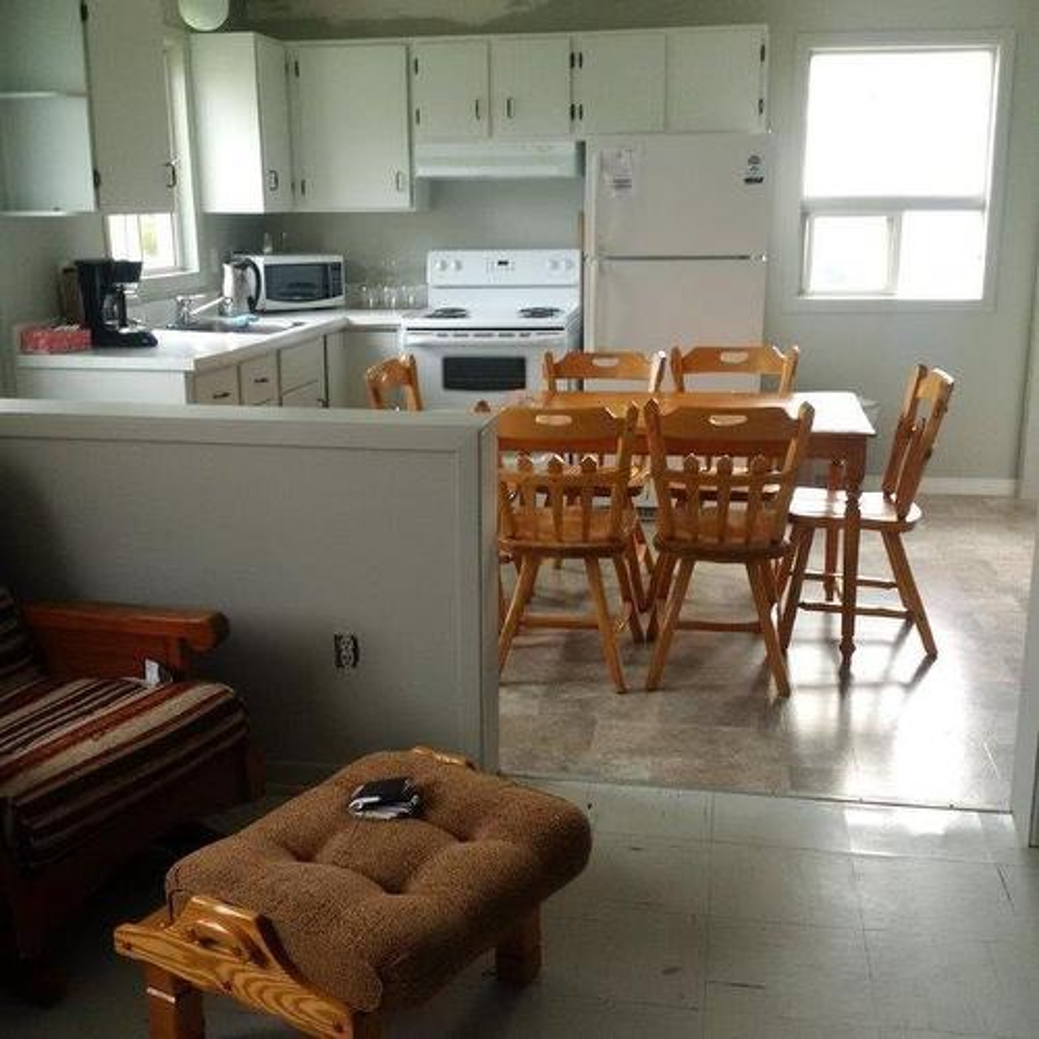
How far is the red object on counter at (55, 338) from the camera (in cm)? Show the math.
Edge pixels: (18, 340), (91, 338)
Real span ≈ 24.8 cm
Span in the image = sqrt((91 - 18)^2 + (340 - 338)^2) = 73 px
Focal length ≈ 1220 px
Depth = focal length * real span / span in the image = 1220 * 24.8 / 73 = 414.5 cm
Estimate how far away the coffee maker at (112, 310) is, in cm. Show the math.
Edge pixels: (115, 259), (115, 348)
Real span ≈ 32.0 cm
Span in the image = 348 - 259 = 89 px
Depth = focal length * real span / span in the image = 1220 * 32.0 / 89 = 438.7 cm
